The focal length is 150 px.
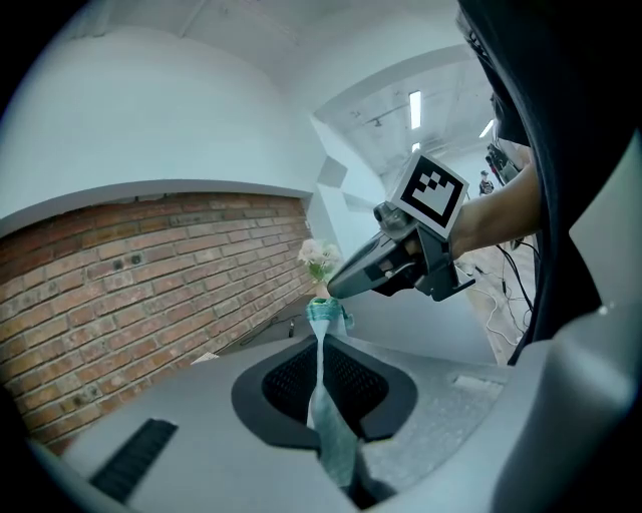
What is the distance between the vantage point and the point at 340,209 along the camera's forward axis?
125.4 centimetres

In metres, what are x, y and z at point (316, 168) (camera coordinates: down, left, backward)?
(-0.655, 0.025, -1.015)

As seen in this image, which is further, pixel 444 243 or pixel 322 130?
pixel 322 130

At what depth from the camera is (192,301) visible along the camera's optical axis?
475 mm

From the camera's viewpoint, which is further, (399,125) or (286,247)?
(399,125)

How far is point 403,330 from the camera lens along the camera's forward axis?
356 mm

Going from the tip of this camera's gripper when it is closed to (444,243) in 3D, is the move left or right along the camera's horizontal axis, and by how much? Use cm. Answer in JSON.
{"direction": "right", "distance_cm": 10.7}

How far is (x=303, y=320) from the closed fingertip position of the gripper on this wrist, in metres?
0.547

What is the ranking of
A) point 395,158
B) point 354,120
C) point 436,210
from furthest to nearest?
point 395,158
point 354,120
point 436,210

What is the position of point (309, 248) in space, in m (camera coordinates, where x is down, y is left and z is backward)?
(-0.034, 0.038, -0.552)

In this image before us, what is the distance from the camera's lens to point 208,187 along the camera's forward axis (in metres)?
0.535

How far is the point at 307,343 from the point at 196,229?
0.708m

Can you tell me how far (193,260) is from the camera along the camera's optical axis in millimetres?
511

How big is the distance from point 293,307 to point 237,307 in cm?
29.4

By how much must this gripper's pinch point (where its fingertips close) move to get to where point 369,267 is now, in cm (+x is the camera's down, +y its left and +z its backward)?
(-4.4, -4.4, -4.6)

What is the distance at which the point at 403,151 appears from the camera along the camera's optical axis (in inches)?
131.95

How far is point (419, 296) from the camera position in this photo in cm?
48.6

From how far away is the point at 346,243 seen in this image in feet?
3.917

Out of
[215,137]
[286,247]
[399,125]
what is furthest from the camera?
[399,125]

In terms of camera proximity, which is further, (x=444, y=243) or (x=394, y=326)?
(x=394, y=326)

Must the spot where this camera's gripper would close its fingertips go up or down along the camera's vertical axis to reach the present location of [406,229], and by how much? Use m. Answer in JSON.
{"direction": "up", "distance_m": 0.081}

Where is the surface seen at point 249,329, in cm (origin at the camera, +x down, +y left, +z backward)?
(33.1, 32.9, -63.4)

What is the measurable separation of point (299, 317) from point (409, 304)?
45.3cm

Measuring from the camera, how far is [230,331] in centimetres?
56.2

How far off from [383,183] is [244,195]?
4.712m

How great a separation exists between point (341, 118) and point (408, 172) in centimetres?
291.9

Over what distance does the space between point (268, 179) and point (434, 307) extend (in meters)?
0.936
